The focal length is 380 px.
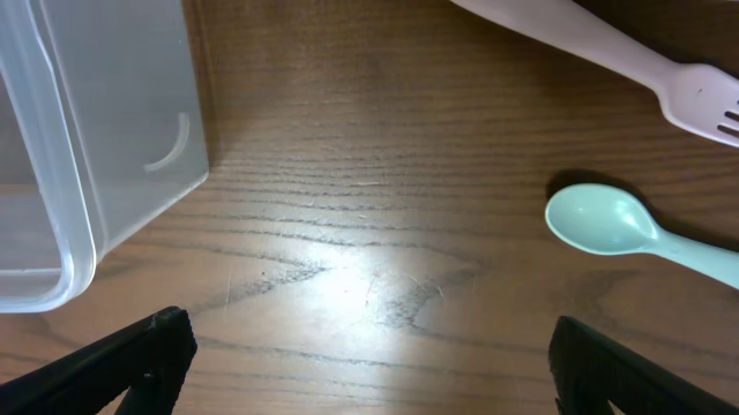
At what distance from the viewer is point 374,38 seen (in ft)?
0.548

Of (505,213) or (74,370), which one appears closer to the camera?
(74,370)

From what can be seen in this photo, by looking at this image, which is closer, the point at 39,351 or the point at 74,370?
the point at 74,370

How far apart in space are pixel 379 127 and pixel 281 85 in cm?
5.1

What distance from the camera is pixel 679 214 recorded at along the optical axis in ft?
0.590

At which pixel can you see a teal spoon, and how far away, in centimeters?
(612, 219), 17.7 centimeters

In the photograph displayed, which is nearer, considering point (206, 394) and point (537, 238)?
point (537, 238)

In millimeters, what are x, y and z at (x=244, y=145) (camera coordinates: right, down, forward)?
(-61, -30, 189)

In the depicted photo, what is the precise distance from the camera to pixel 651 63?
153mm

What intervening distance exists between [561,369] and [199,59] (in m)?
0.189

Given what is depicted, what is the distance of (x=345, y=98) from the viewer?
0.580 feet

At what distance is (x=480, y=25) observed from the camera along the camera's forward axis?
0.530 ft

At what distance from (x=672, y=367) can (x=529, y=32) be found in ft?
0.656

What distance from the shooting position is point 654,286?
0.634 feet

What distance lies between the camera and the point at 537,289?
0.200m

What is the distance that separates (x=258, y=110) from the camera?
0.182 metres

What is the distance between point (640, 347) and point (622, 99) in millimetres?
138

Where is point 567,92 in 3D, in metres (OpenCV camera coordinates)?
(0.090, -0.051, 0.167)

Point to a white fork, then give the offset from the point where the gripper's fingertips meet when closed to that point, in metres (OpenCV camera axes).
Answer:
(658, 69), offset (0.122, -0.092, 0.059)
